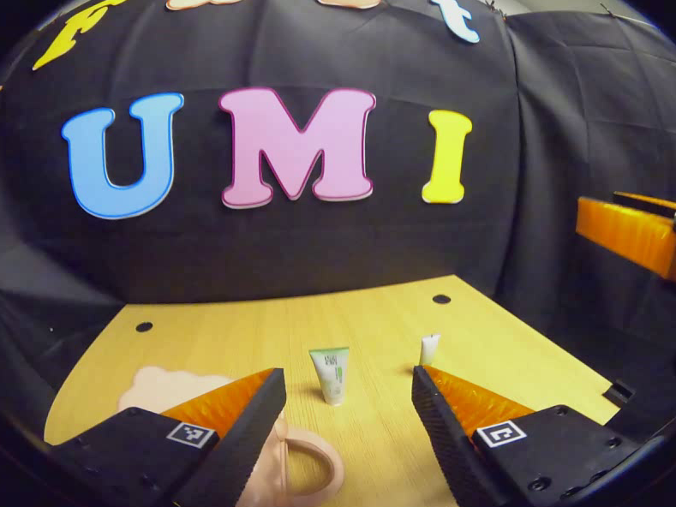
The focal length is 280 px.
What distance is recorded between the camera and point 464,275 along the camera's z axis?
33.97 inches

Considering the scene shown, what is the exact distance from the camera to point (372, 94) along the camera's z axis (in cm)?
56.4

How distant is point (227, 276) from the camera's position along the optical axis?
0.675 meters

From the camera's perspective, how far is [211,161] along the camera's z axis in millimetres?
542

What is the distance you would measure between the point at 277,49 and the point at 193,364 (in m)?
0.832

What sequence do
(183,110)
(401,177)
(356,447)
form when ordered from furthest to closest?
(401,177)
(183,110)
(356,447)

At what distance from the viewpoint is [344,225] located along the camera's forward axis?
69.2cm

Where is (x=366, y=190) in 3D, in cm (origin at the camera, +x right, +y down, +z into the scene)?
(6.9, -17.5, 65.1)

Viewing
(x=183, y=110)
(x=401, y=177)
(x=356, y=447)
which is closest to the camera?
(x=356, y=447)

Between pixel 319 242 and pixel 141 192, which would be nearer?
pixel 141 192

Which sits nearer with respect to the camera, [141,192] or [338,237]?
[141,192]

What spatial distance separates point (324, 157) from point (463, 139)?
16.24 inches

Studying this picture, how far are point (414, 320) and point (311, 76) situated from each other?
0.729m

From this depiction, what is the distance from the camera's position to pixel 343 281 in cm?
76.0

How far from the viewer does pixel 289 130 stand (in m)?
0.556

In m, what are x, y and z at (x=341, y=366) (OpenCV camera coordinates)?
(0.004, 0.200, 0.393)

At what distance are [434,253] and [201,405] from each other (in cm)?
78.2

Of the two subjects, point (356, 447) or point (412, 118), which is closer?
point (356, 447)

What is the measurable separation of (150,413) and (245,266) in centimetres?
62.8

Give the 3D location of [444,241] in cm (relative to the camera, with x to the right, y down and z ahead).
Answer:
(32.0, -3.8, 78.2)

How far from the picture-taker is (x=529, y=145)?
0.715 m

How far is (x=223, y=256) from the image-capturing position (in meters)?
0.650

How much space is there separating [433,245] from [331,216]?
0.327m
